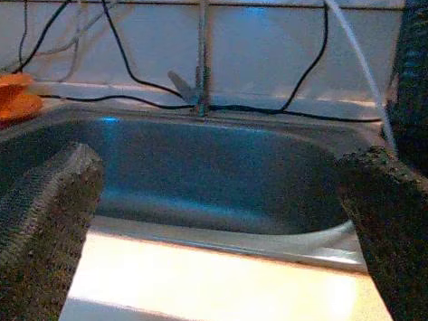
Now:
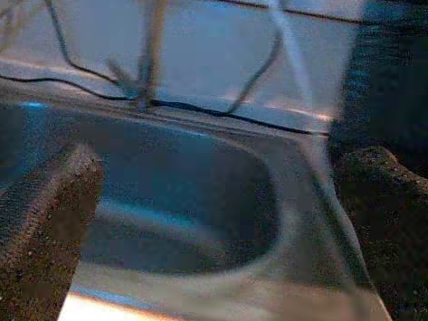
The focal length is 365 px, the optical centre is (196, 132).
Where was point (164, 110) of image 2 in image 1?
[222, 113]
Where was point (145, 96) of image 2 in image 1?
[203, 102]
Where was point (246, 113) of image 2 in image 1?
[300, 108]
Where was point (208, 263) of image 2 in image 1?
hidden
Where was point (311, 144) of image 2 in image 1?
[367, 131]
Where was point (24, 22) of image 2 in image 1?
[90, 47]
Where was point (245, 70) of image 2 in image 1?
[295, 68]
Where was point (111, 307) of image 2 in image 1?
[225, 261]
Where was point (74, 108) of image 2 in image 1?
[142, 119]
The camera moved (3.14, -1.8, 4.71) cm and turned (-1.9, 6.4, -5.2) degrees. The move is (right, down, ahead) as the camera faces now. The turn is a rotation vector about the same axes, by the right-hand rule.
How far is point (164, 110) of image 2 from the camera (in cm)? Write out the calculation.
In image 1: (222, 113)
Lens distortion: small
Without the rotation = (222, 113) rotated by (1.9, -6.4, 5.2) degrees = (183, 101)
Parallax in x = 183 - 164 = 19 px
Pixels from centre = 183 - 196 = -13 px
Depth = (focal length * move right - pixels from centre * move ahead) / parallax = (365 * 3.14 - (-13) * 4.71) / 19 = (1146.1 - (-61.23)) / 19 = 1207.33 / 19 = 63.5 cm
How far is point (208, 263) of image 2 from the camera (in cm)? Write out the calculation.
In image 1: hidden, so can't triangulate
Depth by eye ~ 52.9 cm
